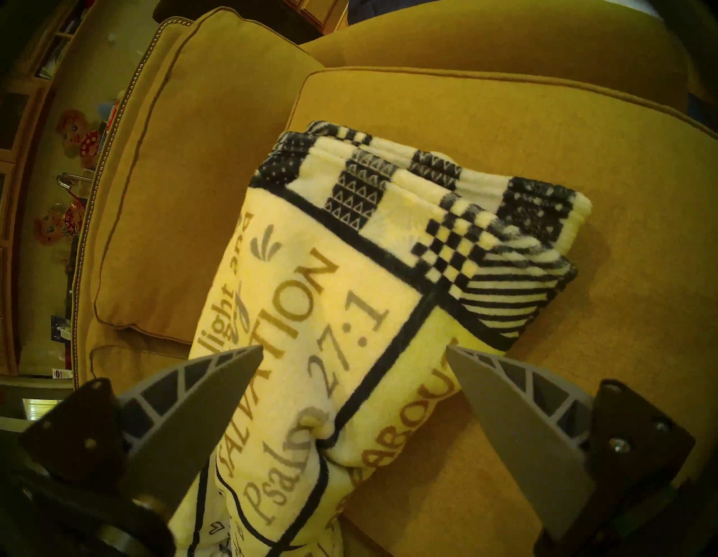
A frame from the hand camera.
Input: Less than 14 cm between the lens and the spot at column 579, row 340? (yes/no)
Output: no
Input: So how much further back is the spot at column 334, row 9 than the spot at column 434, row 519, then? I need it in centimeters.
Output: 121.6 cm
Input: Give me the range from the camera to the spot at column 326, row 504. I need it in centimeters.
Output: 19.5 cm
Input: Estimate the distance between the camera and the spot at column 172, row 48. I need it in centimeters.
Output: 39.4 cm
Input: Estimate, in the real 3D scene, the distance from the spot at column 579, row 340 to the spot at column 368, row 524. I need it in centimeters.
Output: 29.9 cm
